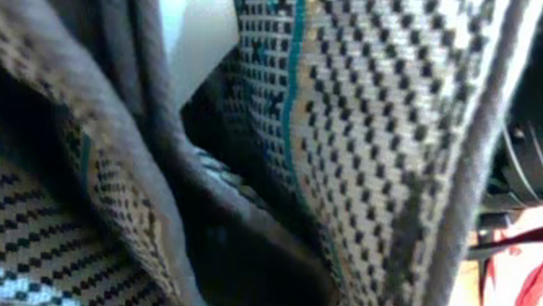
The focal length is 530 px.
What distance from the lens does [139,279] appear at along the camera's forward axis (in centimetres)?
8.6

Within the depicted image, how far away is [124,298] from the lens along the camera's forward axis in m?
0.084

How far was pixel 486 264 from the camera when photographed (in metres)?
0.448

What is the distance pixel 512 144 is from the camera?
10.2 centimetres

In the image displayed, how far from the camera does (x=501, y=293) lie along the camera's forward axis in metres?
0.453
